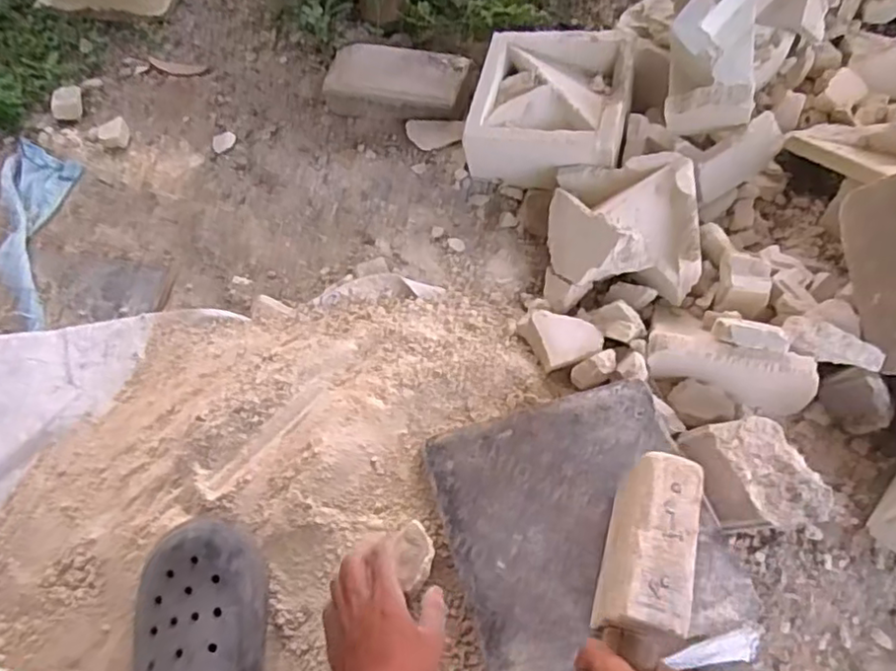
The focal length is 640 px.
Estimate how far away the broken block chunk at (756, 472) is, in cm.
62.4
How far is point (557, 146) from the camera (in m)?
0.833
